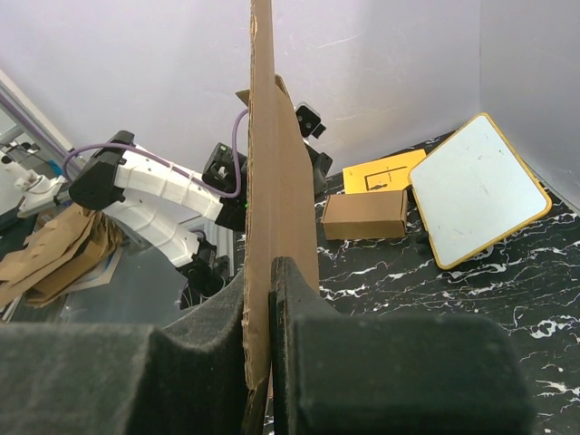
To grasp the box @ [375, 215], what opening width is needed? Round it. Tell me briefly. Around 0.11 m across.
Find the real distance, not the image one, between the cardboard @ [385, 174] and the box @ [375, 215]. Round it. Tell me briefly. It's about 0.18 m.
What is the true length of the box @ [375, 215], not its size in pixels? Round it. Tell me briefly. 0.18 m.
Okay, the box @ [375, 215] versus the cardboard @ [385, 174]: which one's closer to the camera? Tell me briefly. Going with the box.
